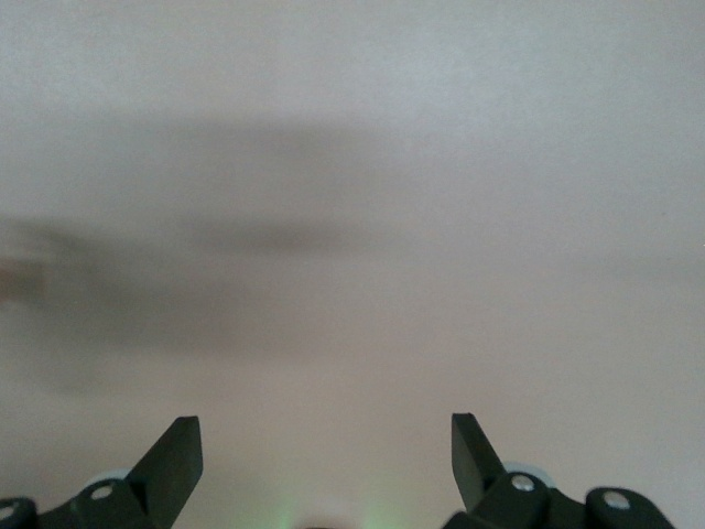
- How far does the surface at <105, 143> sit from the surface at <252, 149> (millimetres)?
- approximately 170 millimetres
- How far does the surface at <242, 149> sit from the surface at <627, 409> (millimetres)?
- approximately 603 millimetres
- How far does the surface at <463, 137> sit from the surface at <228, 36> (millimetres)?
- approximately 267 millimetres
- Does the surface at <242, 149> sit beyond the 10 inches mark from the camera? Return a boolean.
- true
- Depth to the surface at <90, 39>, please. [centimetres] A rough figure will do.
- approximately 44 centimetres
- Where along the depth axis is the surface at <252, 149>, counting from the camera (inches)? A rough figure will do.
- approximately 19 inches
